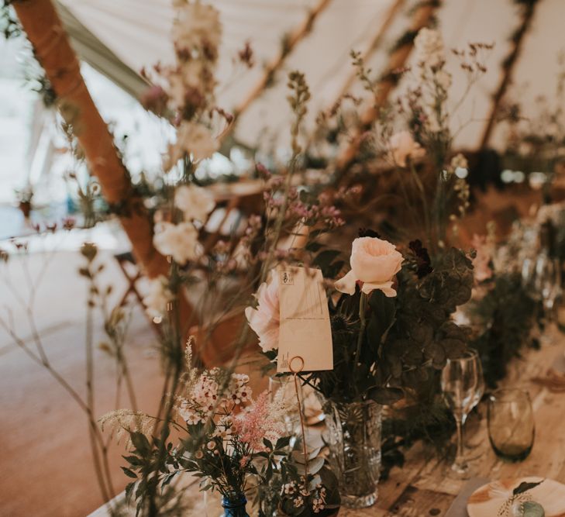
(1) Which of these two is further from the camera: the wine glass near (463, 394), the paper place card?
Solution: The more distant is the wine glass.
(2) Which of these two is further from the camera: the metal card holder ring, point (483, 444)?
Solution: The more distant is point (483, 444).
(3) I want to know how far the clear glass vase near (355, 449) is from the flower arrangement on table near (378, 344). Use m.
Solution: The distance is about 0.17 m.
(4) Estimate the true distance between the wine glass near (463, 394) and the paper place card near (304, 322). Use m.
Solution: Around 0.37 m.
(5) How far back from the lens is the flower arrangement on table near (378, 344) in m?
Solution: 1.38 m from the camera.
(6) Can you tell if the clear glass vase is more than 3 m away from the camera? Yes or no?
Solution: no
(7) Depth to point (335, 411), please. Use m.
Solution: Roughly 1.42 m from the viewpoint.
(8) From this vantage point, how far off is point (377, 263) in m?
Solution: I'd say 1.29 m.
